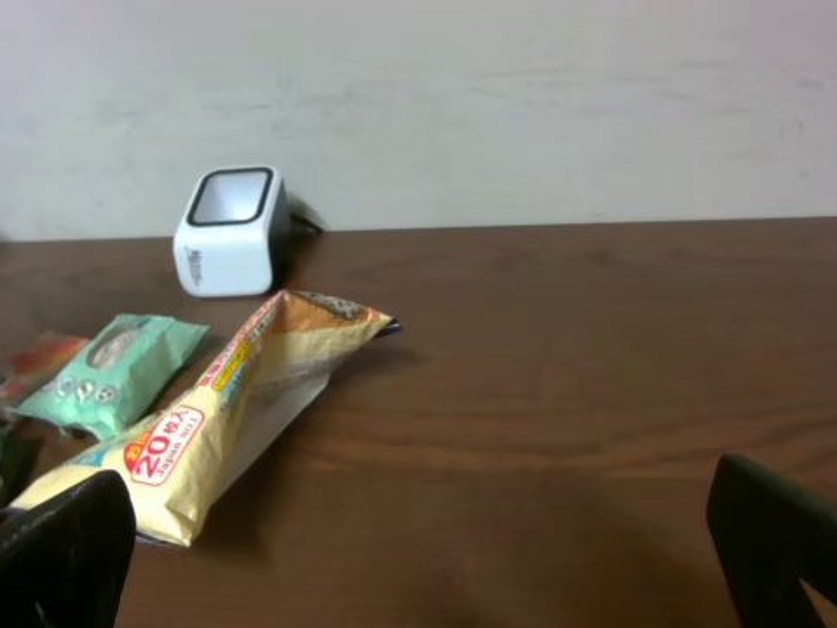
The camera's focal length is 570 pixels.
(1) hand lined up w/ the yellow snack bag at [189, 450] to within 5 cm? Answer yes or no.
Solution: no
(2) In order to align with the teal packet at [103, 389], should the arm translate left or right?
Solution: left
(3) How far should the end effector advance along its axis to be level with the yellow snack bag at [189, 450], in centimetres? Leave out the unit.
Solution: 12.8
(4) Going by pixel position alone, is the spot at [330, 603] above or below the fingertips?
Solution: below
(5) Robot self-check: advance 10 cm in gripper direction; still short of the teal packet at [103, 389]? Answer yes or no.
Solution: yes
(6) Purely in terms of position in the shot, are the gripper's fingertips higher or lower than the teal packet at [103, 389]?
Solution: lower
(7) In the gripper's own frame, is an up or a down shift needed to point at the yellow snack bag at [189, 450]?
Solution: down
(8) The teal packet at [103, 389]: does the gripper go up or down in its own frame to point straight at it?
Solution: down
